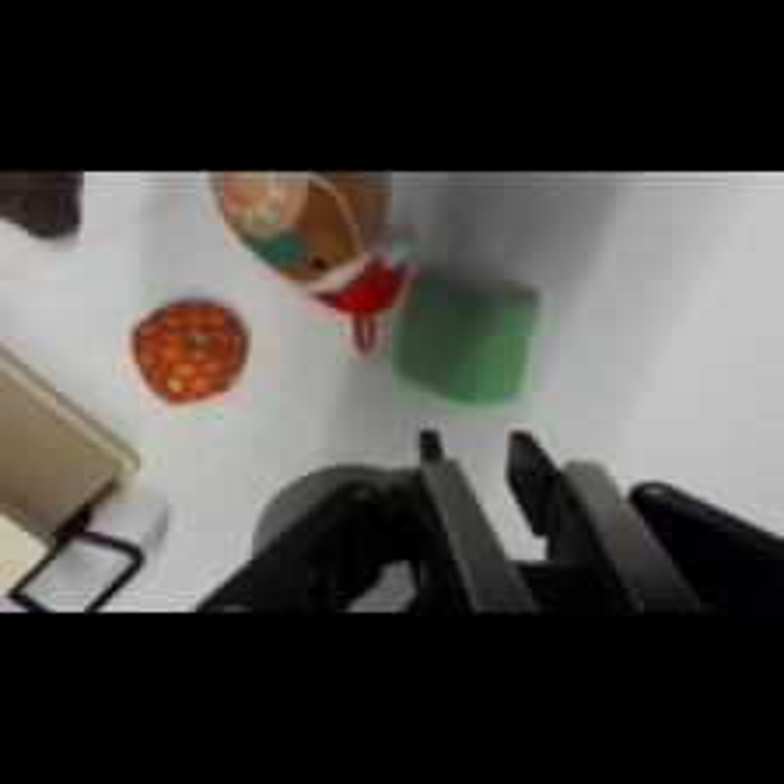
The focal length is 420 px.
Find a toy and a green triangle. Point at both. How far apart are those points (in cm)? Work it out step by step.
Toy: at (316, 225), depth ≈ 22.6 cm
Green triangle: at (467, 337), depth ≈ 28.3 cm
Gap across the image ≈ 10.4 cm
Depth gap = 28.3 − 22.6 = 5.7 cm
Distance = √(gap across the image² + depth gap²) = √(10.4² + 5.7²) = 11.9 cm
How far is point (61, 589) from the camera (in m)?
0.378
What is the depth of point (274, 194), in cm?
21.3
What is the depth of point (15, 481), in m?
0.273
